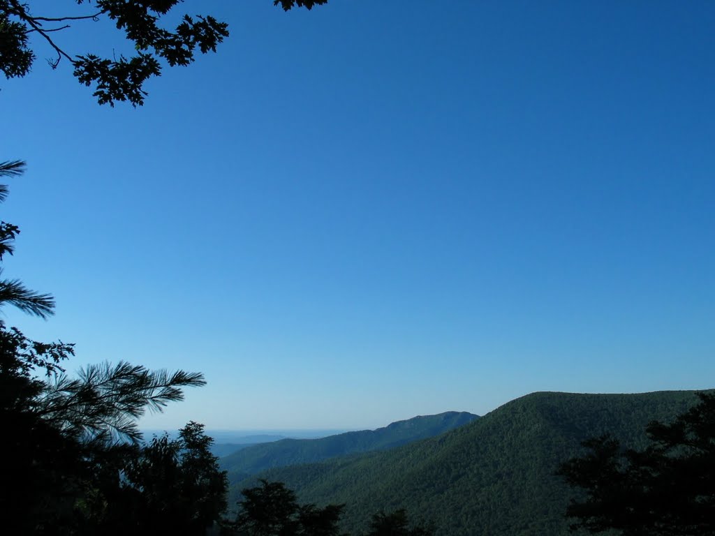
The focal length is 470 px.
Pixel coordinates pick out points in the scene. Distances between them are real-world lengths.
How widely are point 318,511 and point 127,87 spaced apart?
24.3m

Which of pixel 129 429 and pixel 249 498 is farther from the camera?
pixel 249 498

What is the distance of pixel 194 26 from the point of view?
417cm

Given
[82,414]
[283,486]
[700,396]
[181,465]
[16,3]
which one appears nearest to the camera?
[82,414]

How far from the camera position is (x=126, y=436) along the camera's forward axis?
275cm

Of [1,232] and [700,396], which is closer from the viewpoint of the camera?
[1,232]

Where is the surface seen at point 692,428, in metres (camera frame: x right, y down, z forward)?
(13.67, 6.54, 19.17)

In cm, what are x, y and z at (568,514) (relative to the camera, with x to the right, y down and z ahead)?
(861, 1003, 1914)

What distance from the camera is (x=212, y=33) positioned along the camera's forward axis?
164 inches

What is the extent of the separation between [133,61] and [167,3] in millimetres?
588

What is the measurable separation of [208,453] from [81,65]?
14.3 m

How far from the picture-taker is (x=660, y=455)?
793 inches

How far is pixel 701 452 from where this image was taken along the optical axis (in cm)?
1855

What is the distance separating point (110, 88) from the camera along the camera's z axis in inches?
164

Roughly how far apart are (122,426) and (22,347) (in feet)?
3.45

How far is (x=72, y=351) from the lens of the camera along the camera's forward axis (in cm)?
373

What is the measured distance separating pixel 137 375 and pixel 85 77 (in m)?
2.88

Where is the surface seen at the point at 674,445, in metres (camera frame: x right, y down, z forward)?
(13.02, 7.31, 19.31)

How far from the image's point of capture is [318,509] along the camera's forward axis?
81.9 ft

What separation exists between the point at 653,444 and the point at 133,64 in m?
24.1

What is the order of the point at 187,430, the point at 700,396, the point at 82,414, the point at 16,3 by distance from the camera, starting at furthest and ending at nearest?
the point at 700,396, the point at 187,430, the point at 16,3, the point at 82,414

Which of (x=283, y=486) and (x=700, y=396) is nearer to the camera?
(x=700, y=396)

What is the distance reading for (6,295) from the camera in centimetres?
278
